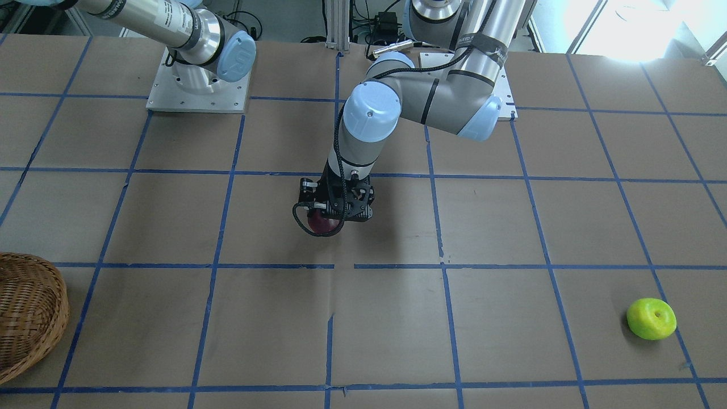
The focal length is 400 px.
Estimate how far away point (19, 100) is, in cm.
103.9
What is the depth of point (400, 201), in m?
0.942
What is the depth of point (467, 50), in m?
0.597
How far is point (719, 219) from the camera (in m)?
0.957
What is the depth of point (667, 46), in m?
2.492
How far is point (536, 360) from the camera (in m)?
0.775
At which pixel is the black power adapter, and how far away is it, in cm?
(384, 25), 223.1 cm
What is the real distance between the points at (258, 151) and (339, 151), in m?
0.452
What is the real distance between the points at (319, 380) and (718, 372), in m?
0.779
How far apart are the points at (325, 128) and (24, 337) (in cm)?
75.7
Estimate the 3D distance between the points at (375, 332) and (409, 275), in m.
0.141
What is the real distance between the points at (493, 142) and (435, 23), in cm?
33.2
